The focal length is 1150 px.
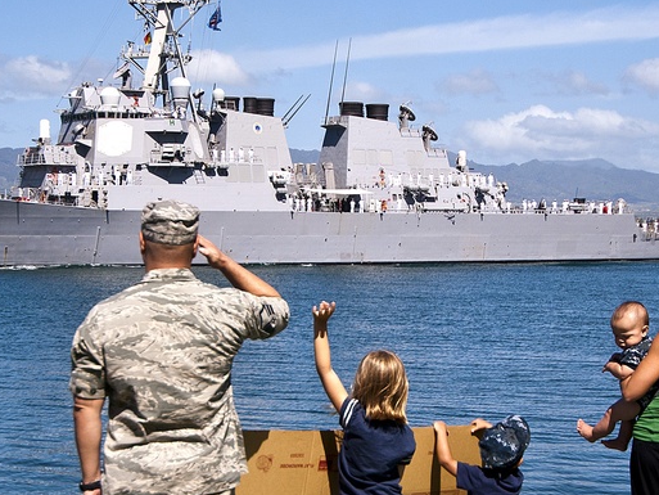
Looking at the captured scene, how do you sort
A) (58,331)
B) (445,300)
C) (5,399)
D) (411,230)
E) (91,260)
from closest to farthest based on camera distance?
(5,399) → (58,331) → (445,300) → (91,260) → (411,230)

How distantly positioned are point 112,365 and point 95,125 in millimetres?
48811

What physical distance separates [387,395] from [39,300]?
113ft

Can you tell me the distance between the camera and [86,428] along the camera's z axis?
330 cm

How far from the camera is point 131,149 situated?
50.6 m

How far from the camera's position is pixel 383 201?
5822 centimetres

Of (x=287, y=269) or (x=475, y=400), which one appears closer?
(x=475, y=400)

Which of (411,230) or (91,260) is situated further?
(411,230)

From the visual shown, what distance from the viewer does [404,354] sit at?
24.9 metres

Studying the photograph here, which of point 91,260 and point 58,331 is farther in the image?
point 91,260

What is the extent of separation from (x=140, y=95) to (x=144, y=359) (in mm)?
51395

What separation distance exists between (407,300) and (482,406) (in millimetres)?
23244

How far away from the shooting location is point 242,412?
669 inches

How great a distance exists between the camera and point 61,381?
20262 millimetres

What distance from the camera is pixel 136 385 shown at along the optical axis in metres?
3.30

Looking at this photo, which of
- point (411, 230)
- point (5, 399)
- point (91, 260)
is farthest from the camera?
point (411, 230)

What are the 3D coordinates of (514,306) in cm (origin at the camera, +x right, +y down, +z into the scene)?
(613, 199, 3920)

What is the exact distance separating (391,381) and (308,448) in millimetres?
377

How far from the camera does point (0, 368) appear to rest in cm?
2177

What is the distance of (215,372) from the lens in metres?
3.40

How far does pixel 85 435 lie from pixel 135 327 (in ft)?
1.14

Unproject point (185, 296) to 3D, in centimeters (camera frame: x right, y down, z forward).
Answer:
(-43, 14, 341)

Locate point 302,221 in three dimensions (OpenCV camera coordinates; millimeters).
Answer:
(-1275, -1192, 54030)
